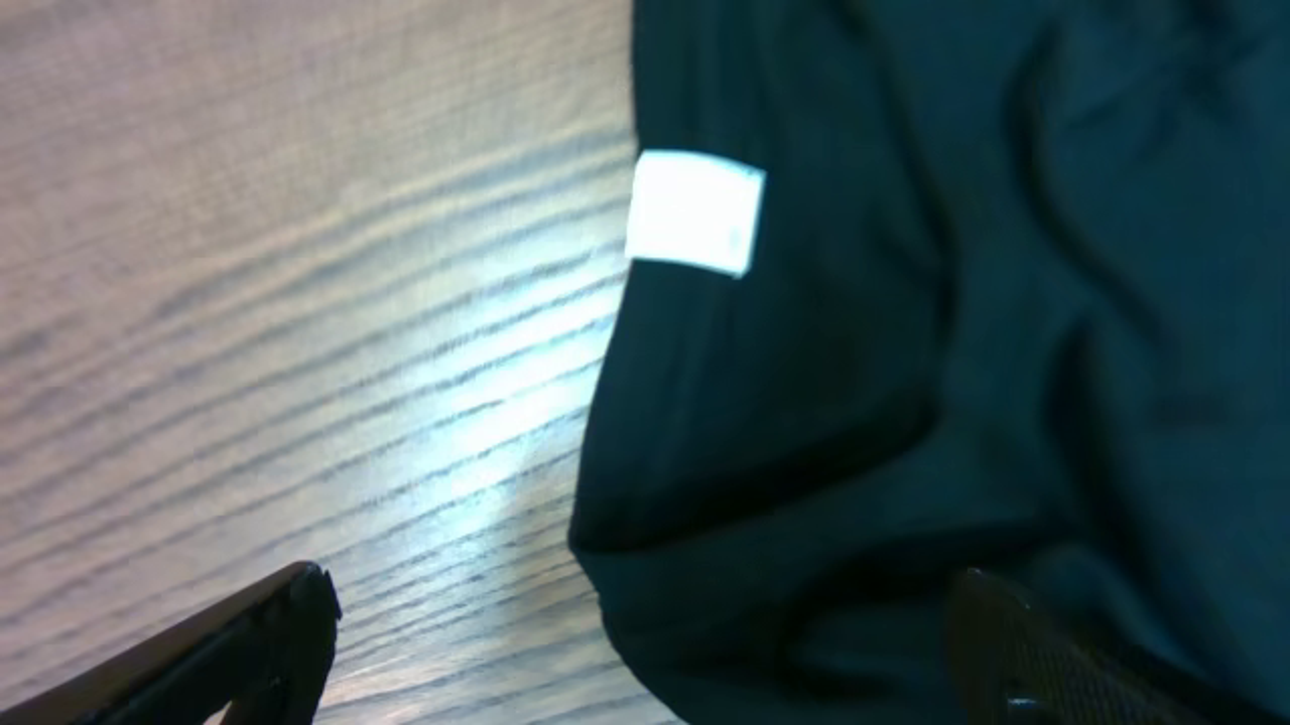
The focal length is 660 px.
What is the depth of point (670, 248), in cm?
17.2
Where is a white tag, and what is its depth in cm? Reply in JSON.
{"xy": [696, 190], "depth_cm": 17.2}
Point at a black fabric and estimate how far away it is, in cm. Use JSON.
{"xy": [974, 389], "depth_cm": 17.1}
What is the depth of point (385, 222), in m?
0.180
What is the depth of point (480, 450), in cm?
17.7
